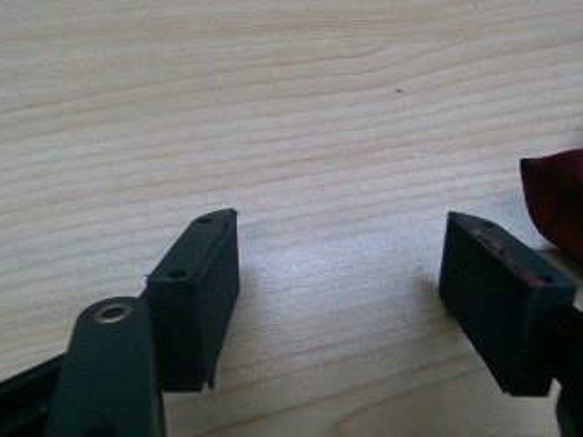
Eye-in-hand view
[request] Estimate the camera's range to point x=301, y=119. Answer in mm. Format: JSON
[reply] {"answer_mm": 141}
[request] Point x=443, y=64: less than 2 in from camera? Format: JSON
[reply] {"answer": false}
